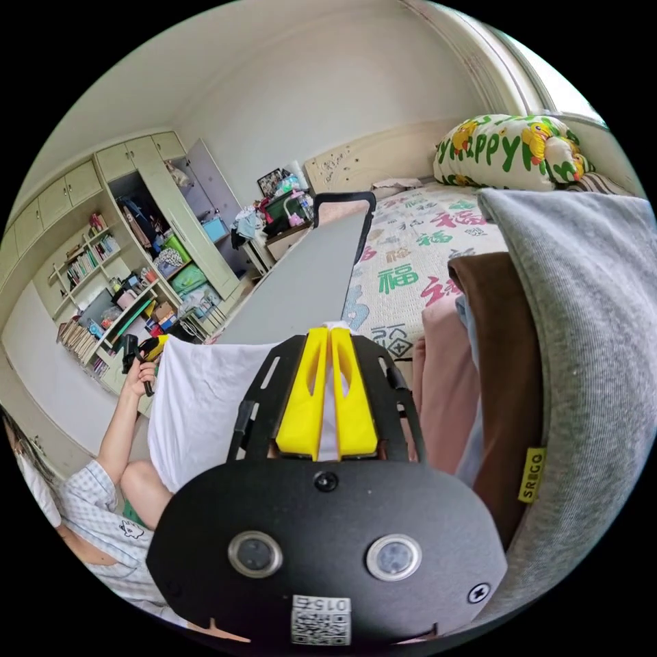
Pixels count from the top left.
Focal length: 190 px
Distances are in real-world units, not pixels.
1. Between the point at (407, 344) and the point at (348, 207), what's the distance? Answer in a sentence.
The estimated distance from the point at (348, 207) to the point at (407, 344) is 1.579 metres.
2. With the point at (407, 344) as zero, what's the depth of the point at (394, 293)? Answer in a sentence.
The depth offset of the point at (394, 293) relative to the point at (407, 344) is 0.116 metres.
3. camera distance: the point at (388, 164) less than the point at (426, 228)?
no
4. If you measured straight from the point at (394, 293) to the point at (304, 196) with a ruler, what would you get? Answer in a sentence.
The direct distance between the point at (394, 293) and the point at (304, 196) works out to 2.037 metres.
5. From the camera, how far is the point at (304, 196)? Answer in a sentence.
The distance between the lens and the point at (304, 196) is 1.825 metres.
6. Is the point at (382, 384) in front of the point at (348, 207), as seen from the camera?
yes
